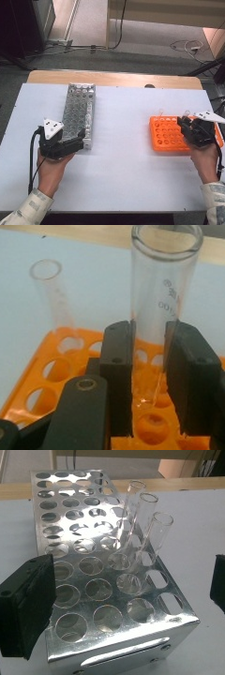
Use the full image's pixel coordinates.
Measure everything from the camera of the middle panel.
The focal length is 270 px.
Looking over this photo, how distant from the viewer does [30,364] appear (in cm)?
17.7

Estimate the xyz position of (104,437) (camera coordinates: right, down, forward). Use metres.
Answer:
(-0.002, 0.021, 0.056)

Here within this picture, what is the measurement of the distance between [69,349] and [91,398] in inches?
4.62

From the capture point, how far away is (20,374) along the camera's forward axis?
0.230 metres

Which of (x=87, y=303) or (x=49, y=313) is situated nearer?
(x=49, y=313)

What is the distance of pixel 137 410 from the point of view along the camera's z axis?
15.0cm

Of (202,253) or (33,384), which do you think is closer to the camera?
(33,384)

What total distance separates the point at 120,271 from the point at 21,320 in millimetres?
127

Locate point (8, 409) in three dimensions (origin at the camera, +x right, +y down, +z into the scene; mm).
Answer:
(-60, 42, 156)

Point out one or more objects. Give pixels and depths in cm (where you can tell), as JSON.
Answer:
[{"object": "orange rack", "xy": [55, 377], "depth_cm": 17.1}, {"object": "clear glass test tube", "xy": [164, 278]}]

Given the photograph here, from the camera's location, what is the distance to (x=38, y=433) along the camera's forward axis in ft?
0.230

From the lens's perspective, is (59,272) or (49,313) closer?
(59,272)

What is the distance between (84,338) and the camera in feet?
0.618

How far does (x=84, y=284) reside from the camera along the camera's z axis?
12.01 inches

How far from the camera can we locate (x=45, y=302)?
15.0 centimetres

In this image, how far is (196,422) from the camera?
0.266 feet

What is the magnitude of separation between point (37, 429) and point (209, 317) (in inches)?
9.05

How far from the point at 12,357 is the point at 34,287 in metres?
0.096
